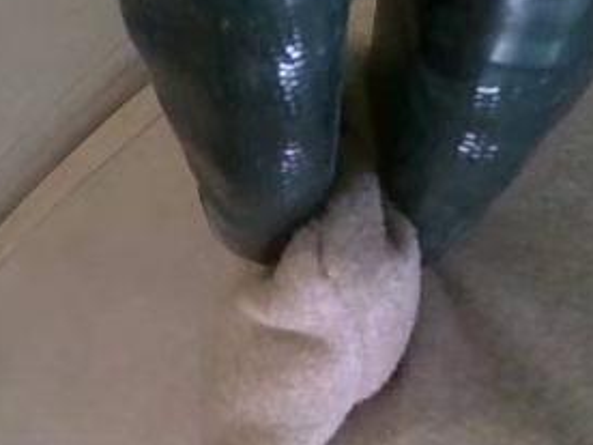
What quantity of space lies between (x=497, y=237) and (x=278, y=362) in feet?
0.12

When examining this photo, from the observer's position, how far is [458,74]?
66 mm

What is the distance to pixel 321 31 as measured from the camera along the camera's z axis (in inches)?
2.39

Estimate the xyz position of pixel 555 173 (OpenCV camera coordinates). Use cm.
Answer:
(3.1, -0.6, 10.6)

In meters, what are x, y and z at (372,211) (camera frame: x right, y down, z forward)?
(0.007, -0.001, 0.085)

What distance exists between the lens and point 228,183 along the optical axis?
75 mm

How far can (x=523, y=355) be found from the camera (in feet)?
0.32

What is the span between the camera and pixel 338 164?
0.08 metres

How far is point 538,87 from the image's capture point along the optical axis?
0.07m

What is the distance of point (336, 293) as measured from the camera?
0.09 metres

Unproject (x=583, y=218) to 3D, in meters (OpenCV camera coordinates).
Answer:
(0.034, 0.000, 0.104)

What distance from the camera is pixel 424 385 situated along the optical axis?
0.316 ft

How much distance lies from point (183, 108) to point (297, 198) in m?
0.02

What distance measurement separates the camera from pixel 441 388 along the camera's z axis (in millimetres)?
96
